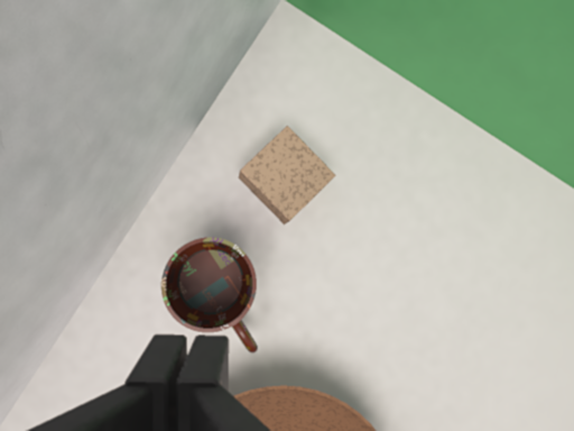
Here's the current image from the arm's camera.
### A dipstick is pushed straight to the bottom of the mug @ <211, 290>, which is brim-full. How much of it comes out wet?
Roughly 0.11 metres

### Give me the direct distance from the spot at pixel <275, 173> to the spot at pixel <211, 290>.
Roughly 0.14 metres

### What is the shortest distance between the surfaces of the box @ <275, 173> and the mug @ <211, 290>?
Roughly 0.06 metres

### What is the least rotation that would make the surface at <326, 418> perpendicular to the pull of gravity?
Roughly 48 deg

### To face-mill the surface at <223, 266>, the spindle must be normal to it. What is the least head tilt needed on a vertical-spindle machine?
Roughly 0 deg

